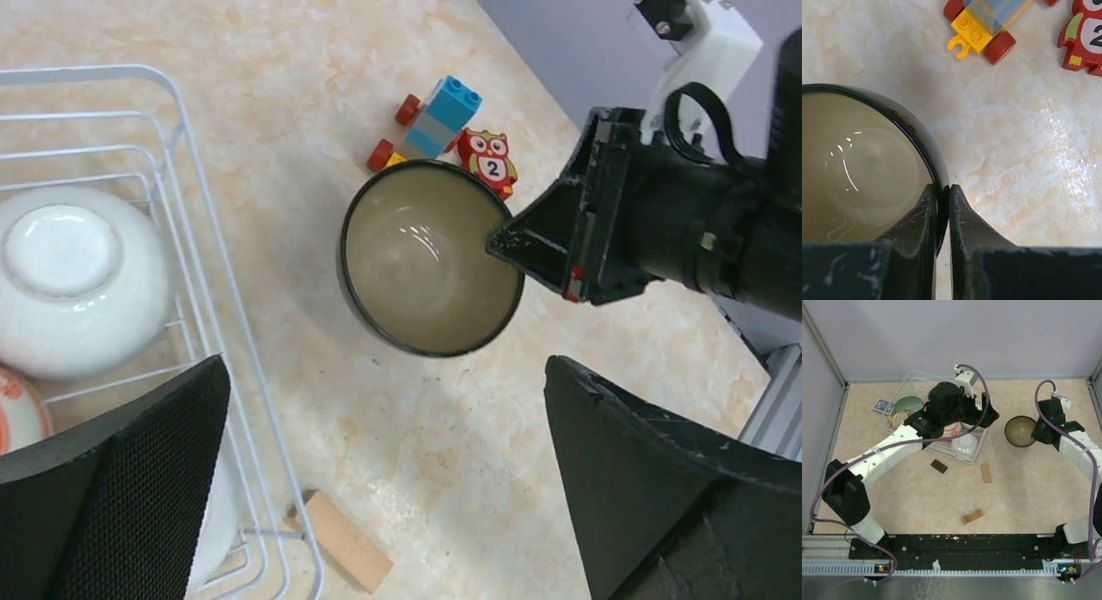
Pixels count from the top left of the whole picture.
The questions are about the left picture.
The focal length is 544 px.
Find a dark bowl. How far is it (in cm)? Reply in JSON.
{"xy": [432, 255], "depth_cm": 38.2}
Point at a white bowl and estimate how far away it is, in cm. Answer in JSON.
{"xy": [62, 281], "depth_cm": 27.8}
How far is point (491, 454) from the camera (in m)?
0.446
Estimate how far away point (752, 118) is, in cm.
54.0
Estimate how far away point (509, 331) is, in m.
0.491
